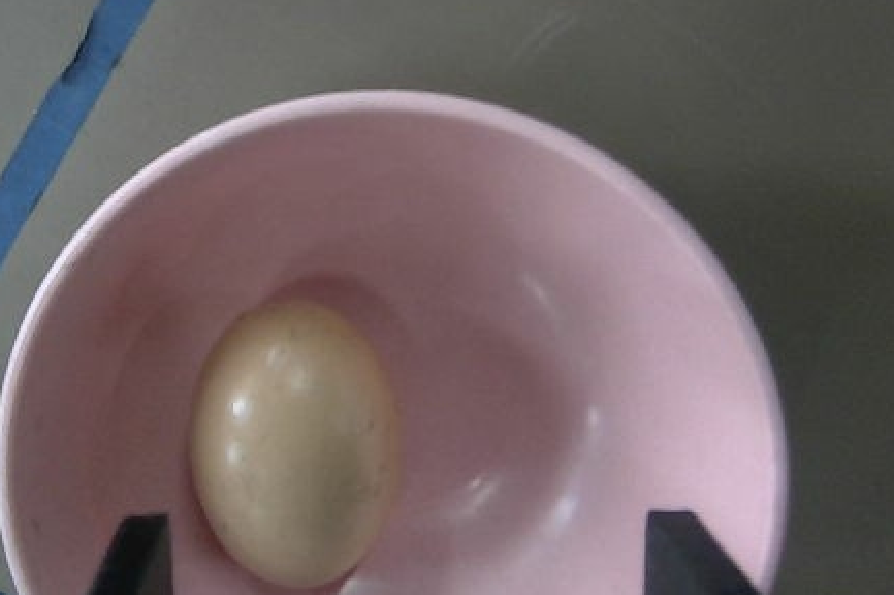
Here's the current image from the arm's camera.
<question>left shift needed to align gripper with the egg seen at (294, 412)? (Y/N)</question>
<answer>Y.</answer>
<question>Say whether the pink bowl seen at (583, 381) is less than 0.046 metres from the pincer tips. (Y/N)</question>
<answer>N.</answer>
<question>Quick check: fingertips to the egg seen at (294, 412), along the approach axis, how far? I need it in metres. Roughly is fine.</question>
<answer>0.03</answer>
